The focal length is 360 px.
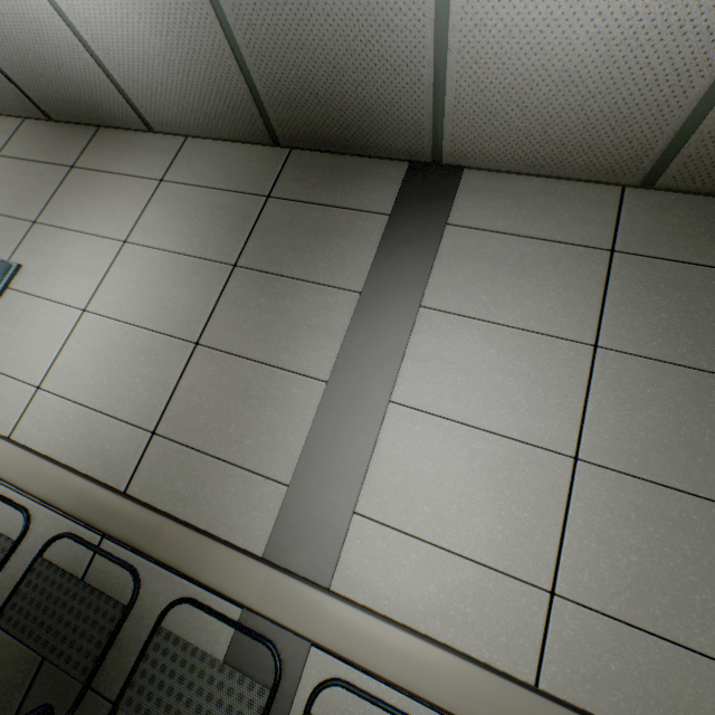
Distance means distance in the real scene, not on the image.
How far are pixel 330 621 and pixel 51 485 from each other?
57.3 inches

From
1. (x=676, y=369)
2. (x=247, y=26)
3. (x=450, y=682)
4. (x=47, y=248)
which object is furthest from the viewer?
(x=47, y=248)

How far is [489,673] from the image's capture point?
1187mm

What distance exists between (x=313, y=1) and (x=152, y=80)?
1.22m

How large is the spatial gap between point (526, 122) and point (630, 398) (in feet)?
4.17

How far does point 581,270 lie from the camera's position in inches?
64.6

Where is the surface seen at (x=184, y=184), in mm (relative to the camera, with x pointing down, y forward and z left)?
(-1111, 2301, 1111)

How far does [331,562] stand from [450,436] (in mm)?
692

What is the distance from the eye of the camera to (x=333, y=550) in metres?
1.41

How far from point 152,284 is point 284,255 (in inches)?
31.6

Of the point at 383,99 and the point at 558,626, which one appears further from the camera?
the point at 383,99

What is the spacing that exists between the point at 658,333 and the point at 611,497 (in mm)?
714

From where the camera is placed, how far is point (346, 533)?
4.73 ft

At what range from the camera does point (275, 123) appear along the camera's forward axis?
2072mm

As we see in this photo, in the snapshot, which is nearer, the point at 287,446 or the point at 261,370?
the point at 287,446

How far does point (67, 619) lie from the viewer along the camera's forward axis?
143 cm

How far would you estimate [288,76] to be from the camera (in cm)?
177

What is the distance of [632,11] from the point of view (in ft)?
3.82

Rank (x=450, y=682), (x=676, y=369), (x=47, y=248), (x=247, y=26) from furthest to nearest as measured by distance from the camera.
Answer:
(x=47, y=248), (x=247, y=26), (x=676, y=369), (x=450, y=682)

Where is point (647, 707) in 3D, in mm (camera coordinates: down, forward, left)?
(1109, 1132, -918)

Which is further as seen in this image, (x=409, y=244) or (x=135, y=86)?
(x=135, y=86)

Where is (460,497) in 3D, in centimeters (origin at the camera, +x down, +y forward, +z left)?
(56, 142, -41)

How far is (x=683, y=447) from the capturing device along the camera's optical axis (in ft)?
4.41
